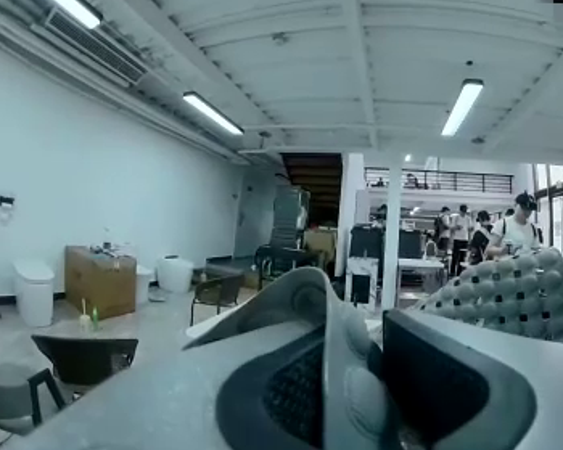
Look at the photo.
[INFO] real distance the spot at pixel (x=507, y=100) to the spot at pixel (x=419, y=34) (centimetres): 153
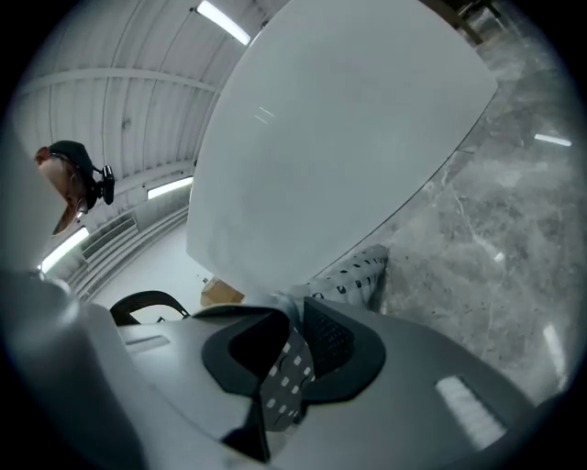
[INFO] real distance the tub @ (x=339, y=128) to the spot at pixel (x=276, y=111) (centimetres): 15
